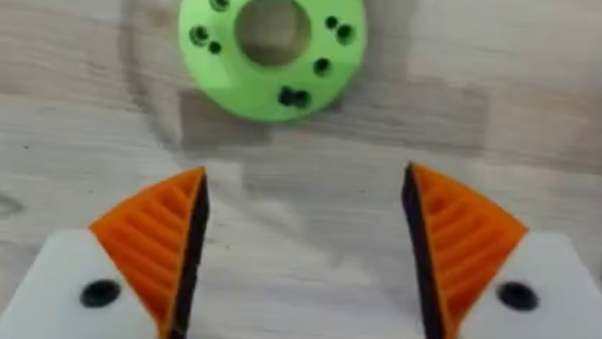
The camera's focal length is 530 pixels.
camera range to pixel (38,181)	0.293 m
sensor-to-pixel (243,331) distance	0.342 m
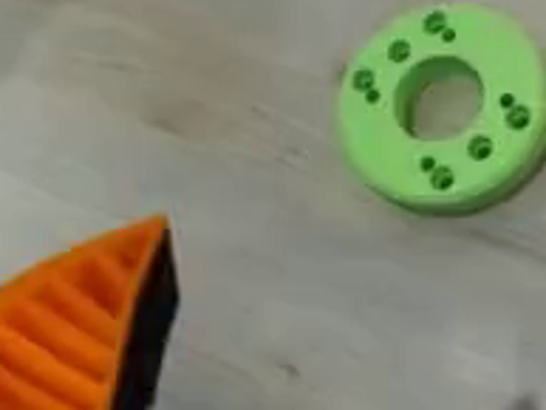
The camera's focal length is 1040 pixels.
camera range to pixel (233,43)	0.486 m
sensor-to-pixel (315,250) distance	0.438 m
